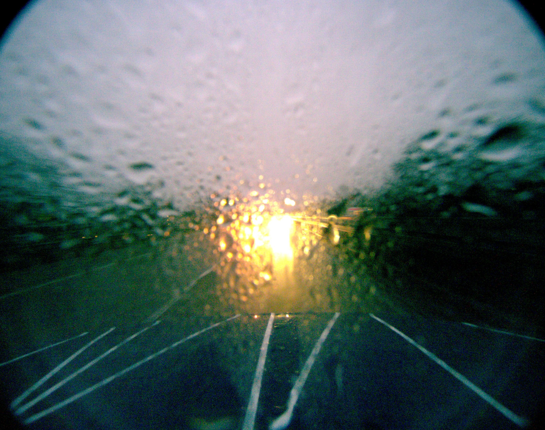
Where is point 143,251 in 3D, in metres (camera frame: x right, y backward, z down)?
(-6.97, -10.25, 1.85)

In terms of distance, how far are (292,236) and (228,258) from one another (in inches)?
289

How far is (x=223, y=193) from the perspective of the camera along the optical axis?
148ft

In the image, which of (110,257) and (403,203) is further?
(403,203)

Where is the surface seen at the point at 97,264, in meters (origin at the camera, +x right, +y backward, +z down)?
(-7.08, -7.68, 1.88)

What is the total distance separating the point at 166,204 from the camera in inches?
896

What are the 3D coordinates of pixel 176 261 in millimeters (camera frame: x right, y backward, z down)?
(-3844, -7545, 1736)

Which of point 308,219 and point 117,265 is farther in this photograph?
point 308,219

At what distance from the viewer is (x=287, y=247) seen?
31.9ft

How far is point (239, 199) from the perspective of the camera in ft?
198

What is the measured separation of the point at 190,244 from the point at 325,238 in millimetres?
8522

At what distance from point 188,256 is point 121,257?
10.7ft

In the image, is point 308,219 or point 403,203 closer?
point 308,219

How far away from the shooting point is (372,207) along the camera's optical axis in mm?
46946

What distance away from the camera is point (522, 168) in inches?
721

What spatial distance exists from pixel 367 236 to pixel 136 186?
75.9ft

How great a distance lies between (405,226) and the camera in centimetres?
572

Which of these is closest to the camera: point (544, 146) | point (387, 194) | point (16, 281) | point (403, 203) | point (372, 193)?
point (16, 281)

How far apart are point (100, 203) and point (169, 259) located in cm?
1840

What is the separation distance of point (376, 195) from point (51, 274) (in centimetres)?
4592

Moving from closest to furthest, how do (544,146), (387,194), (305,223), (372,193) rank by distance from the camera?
(544,146)
(305,223)
(387,194)
(372,193)

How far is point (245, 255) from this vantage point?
26.7 feet

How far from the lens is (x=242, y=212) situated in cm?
6223
